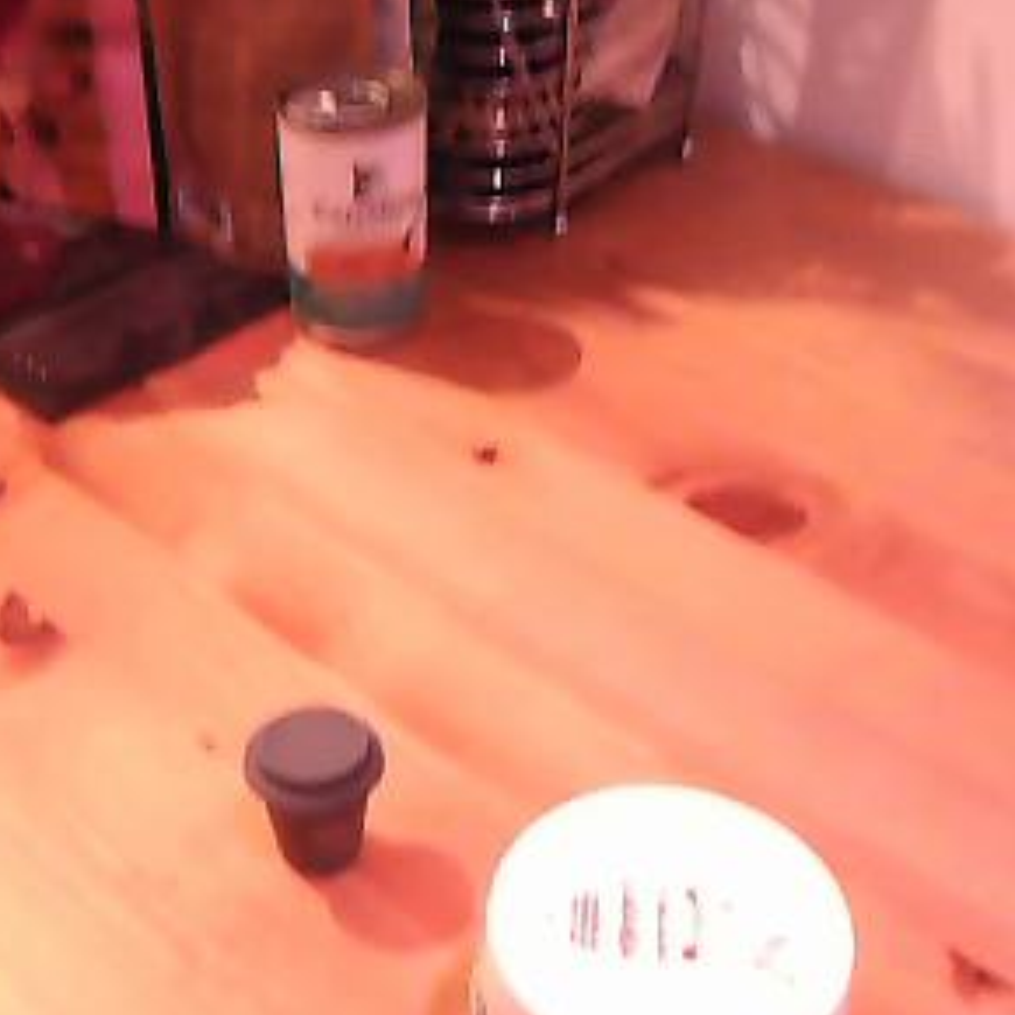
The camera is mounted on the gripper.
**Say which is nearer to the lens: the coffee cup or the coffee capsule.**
The coffee cup.

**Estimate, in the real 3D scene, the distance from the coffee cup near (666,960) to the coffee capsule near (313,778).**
~5.0 inches.

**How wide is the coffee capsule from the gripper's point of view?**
~1.2 inches.

